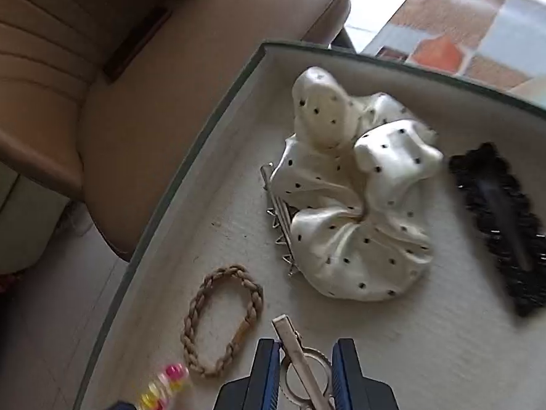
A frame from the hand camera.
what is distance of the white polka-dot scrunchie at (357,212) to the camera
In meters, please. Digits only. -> 0.165
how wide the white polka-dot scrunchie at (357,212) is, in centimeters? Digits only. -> 7.3
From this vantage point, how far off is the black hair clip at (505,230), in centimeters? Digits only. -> 14.8
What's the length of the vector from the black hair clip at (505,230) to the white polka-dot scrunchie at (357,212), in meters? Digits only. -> 0.067
